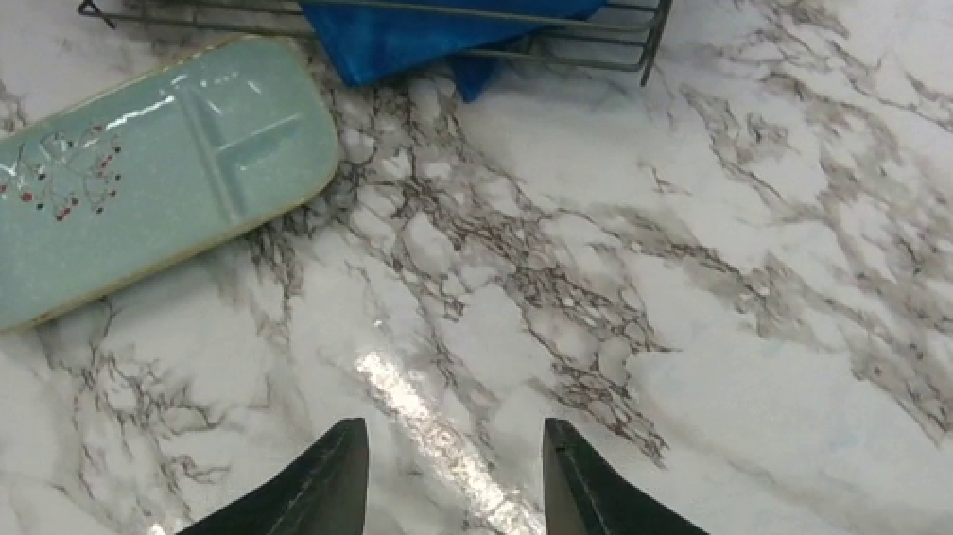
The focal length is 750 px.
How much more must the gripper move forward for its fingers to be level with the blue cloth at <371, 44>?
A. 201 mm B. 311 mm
B
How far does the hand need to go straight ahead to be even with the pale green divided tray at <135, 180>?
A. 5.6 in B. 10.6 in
B
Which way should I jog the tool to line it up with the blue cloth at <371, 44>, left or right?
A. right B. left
B
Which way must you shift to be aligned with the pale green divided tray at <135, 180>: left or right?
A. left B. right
A
